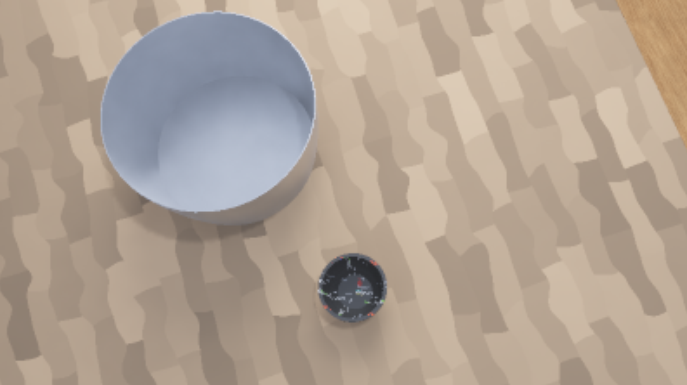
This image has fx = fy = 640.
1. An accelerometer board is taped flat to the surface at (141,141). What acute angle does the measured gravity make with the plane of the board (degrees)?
9°.
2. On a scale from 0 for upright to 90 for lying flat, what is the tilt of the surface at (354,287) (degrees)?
90°.
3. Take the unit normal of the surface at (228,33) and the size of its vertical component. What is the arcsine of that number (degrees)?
6°.
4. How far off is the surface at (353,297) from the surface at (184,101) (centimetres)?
35 cm.
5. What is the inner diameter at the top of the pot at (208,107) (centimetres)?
24 cm.
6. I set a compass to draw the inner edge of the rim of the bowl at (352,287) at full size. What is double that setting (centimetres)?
7 cm.
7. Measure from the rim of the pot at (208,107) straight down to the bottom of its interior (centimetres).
13 cm.
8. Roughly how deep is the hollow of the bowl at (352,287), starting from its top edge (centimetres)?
4 cm.
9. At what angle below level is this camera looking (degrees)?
73°.
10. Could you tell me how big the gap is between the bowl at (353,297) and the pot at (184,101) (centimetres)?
9 cm.
